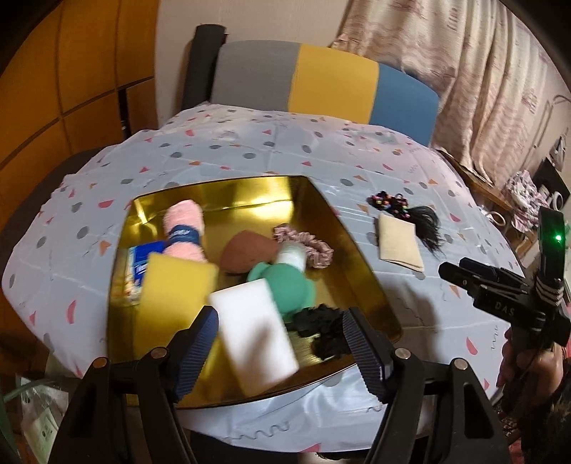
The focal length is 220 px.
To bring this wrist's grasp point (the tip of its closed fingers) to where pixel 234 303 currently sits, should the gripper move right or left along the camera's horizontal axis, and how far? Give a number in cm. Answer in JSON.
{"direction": "left", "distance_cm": 3.8}

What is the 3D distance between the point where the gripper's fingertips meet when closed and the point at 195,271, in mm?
97

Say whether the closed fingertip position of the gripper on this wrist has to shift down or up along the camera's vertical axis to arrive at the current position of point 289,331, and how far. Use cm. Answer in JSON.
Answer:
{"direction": "down", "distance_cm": 5.4}

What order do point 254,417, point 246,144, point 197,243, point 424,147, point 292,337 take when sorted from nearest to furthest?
point 254,417, point 292,337, point 197,243, point 246,144, point 424,147

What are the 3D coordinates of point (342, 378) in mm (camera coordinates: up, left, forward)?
(-136, -65, 195)

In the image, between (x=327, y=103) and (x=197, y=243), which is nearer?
(x=197, y=243)

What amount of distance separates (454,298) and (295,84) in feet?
3.234

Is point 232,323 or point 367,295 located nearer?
point 232,323

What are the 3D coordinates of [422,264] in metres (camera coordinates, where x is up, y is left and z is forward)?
(-0.026, -0.244, 0.318)

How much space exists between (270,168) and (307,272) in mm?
258

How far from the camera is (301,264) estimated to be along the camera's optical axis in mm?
240

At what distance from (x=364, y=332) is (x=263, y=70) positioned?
1075mm

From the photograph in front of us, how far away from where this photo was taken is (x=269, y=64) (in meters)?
0.726

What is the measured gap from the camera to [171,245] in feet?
0.747

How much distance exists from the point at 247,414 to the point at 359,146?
2.568 feet

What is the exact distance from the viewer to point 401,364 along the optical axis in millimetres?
66

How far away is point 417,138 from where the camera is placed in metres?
0.850

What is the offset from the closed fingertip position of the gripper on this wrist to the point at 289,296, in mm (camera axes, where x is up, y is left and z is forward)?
(-12, -10, 84)

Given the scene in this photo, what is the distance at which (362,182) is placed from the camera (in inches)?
18.30

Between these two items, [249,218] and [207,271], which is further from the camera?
[249,218]

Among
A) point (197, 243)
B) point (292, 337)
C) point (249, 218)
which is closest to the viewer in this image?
point (292, 337)

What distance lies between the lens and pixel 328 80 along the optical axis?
748 millimetres

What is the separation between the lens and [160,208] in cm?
30.2

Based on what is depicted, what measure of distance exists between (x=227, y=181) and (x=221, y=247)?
9.9 cm

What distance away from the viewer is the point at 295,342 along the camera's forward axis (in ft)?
0.714

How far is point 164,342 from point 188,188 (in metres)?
0.220

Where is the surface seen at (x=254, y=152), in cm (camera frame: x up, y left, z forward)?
(22.8, 6.1, 48.2)
